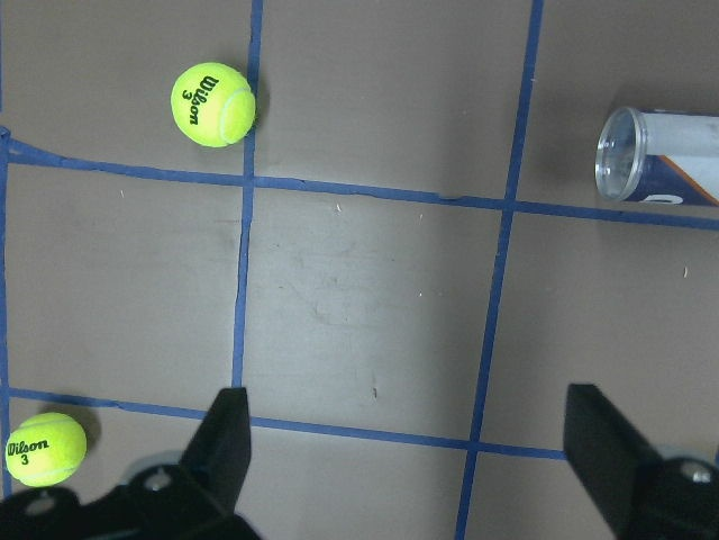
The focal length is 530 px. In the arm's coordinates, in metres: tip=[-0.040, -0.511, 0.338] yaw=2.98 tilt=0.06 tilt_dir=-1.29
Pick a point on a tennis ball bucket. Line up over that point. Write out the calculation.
Tennis ball bucket: pixel (663, 171)
Spot straight below the gripper: (398, 255)
Offset right in the image ≈ 0.197 m
Offset up in the image ≈ 0.071 m
Image right, in the arm's axes = (cos(yaw), sin(yaw)) = (cos(2.98), sin(2.98)) = (-0.987, 0.161)
Image up, in the arm's axes = (-sin(yaw), cos(yaw)) = (-0.161, -0.987)
Move = offset right · image right + offset up · image up = 0.197 · (-0.987, 0.161) + 0.071 · (-0.161, -0.987) = (-0.206, -0.038) m
New position = tip + move = (-0.040, -0.511) + (-0.206, -0.038) = (-0.246, -0.549) m
Length of the move = √((-0.206)² + (-0.038)²) = 0.209 m
Lined up before moving (within 0.02 m)? 0.209 ≥ 0.02, so no
